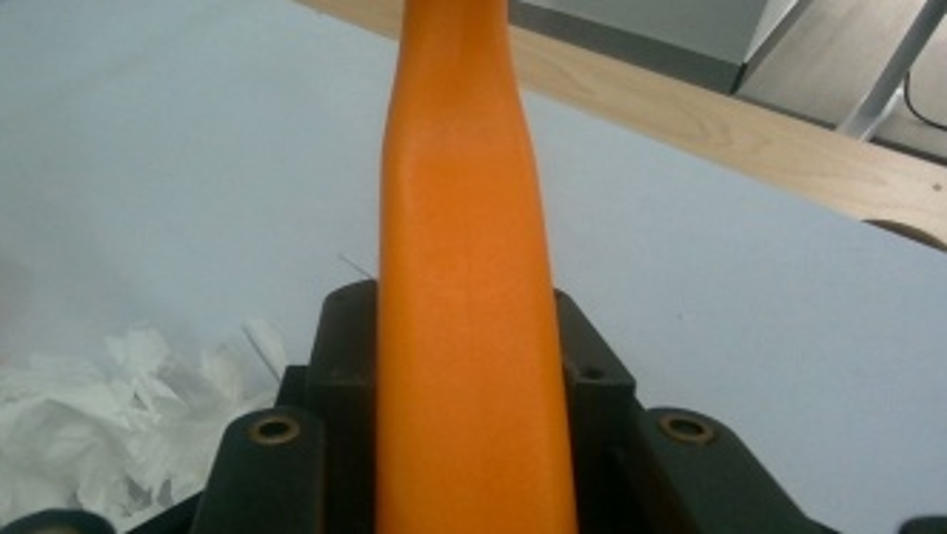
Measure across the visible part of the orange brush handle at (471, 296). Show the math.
True size: about 2.3 cm
Edges: (380, 296), (551, 296)
Apparent size = 551 - 380 = 171 px
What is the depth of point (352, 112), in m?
0.329
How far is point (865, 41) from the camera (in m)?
1.606
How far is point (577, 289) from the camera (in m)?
0.241
